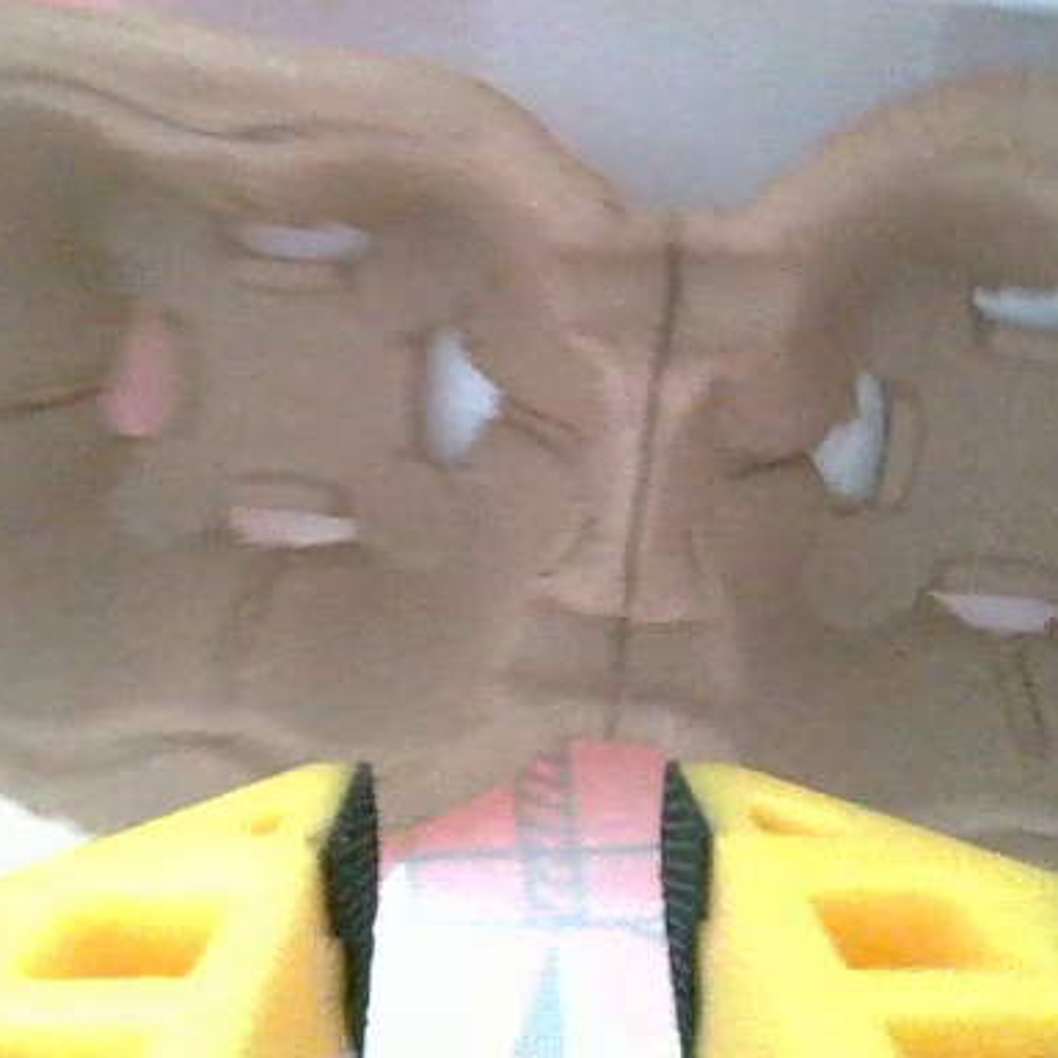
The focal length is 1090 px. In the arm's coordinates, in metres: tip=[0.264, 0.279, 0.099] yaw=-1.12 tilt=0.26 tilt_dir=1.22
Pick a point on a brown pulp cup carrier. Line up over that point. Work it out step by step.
Brown pulp cup carrier: at (340, 588)
Going straight down, the gripper lands at: (621, 473)
Offset right in the image: about -0.044 m
Offset up in the image: about -0.017 m
Image right, in the arm's axes = (cos(yaw), sin(yaw)) = (cos(-1.12), sin(-1.12)) = (0.436, -0.900)
Image up, in the arm's axes = (-sin(yaw), cos(yaw)) = (0.900, 0.436)
Move = offset right * image right + offset up * image up = -0.044 * (0.436, -0.900) + (-0.017) * (0.900, 0.436) = (-0.034, 0.032) m
Target = tip + move = (0.264, 0.279) + (-0.034, 0.032) = (0.230, 0.311) m
Distance to move = sqrt((-0.034)^2 + 0.032^2) = 0.047 m
Lined up before moving (within 0.02 m)? 0.047 >= 0.02, so no
